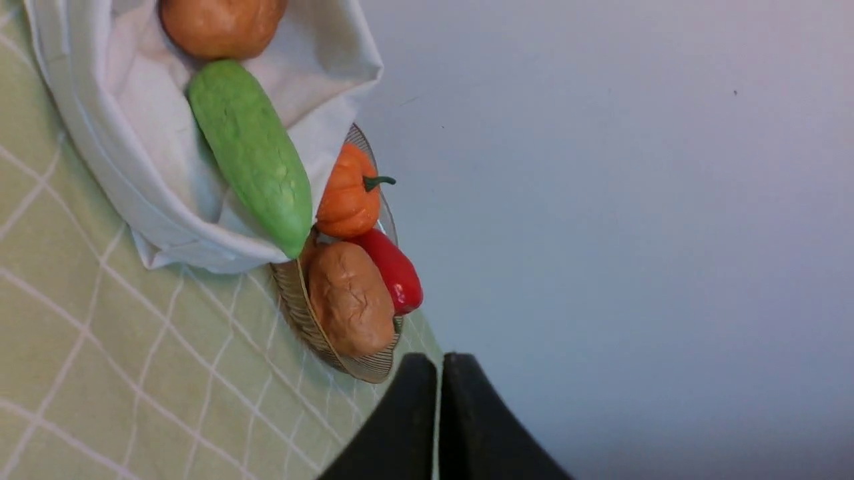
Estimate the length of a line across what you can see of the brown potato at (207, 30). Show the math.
True size ≈ 6.2 cm
Endpoints: (165, 30), (275, 30)
Apparent size = 275 - 165 = 110 px
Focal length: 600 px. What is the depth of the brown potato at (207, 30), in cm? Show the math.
Distance = focal length × true size / apparent size = 600 × 6.2 / 110 = 33.8 cm
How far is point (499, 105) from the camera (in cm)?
61.1
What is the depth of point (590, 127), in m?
0.620
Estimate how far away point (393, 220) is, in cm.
73.0
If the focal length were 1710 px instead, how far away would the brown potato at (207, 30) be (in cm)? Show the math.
Distance = focal length × true size / apparent size = 1710 × 6.2 / 110 = 96.4 cm
